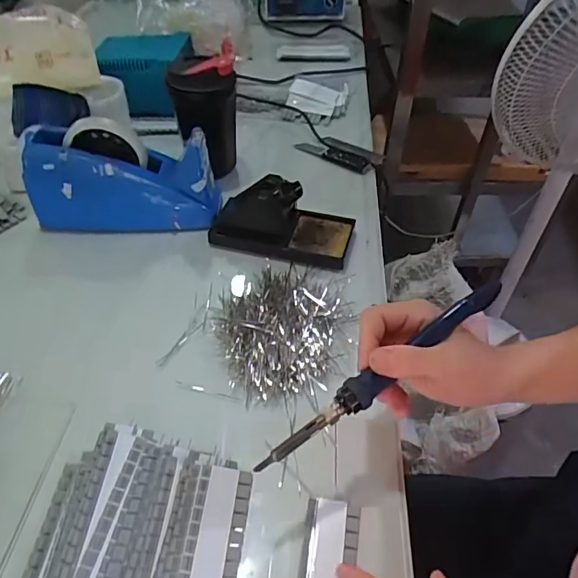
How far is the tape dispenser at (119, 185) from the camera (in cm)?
56.0
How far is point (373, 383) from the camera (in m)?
0.331
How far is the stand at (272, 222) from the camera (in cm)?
55.4
